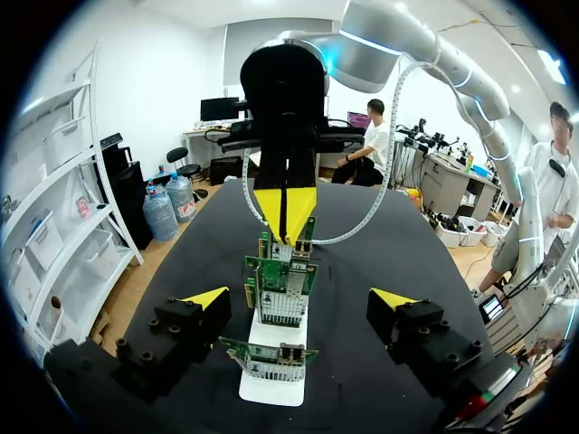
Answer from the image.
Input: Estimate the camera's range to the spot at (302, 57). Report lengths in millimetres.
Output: 100 millimetres
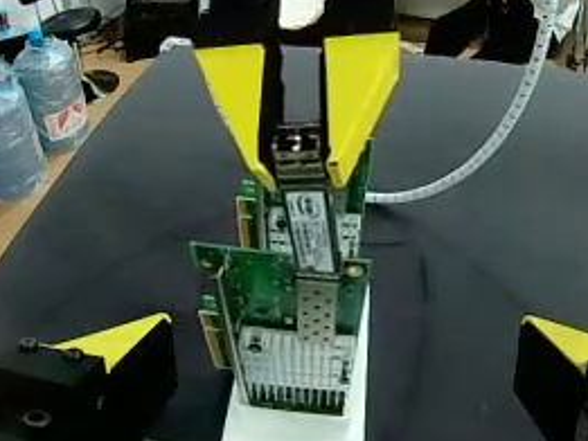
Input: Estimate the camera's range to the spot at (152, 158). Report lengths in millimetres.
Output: 458 millimetres
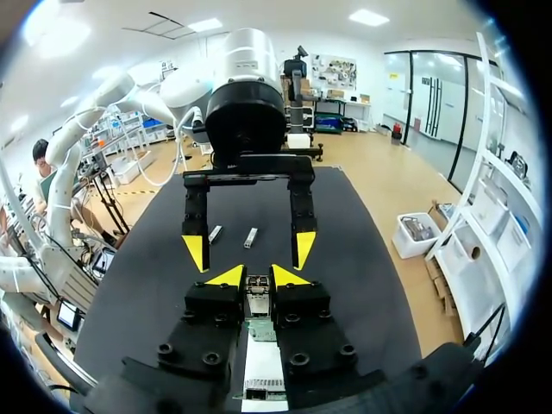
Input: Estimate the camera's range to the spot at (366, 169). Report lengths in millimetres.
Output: 2100 millimetres
